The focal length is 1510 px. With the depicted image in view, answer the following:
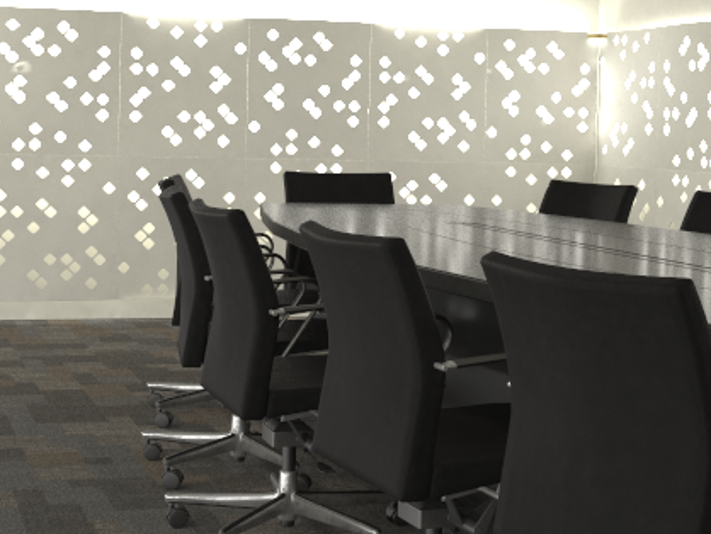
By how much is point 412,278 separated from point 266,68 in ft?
14.8

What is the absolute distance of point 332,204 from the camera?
16.9ft

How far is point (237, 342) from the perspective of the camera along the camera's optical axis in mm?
3287

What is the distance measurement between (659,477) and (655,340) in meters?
0.19

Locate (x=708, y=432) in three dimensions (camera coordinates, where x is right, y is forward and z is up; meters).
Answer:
(0.46, 2.02, -0.22)

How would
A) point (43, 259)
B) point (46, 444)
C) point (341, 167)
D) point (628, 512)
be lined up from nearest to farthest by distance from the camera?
point (628, 512) < point (46, 444) < point (43, 259) < point (341, 167)

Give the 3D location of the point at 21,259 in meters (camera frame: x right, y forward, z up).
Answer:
(-1.49, 6.67, 0.03)

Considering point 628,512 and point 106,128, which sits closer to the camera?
point 628,512

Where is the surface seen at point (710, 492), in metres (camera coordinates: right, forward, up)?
(0.46, 2.03, -0.29)

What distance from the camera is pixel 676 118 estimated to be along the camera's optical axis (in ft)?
22.7

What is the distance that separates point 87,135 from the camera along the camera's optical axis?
22.1ft

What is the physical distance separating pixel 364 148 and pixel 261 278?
157 inches

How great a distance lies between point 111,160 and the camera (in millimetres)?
6761

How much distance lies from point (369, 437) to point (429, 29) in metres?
4.74

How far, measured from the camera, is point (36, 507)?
3.64 meters

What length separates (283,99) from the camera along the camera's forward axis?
6983 millimetres

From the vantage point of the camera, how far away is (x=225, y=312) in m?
3.35

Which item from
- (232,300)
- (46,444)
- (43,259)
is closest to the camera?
(232,300)

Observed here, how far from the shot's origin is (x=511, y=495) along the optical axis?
2340 millimetres

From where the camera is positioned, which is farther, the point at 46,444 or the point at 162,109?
the point at 162,109

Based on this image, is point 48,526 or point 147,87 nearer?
point 48,526

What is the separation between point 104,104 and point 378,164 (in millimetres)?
1333

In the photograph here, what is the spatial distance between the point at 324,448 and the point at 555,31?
190 inches
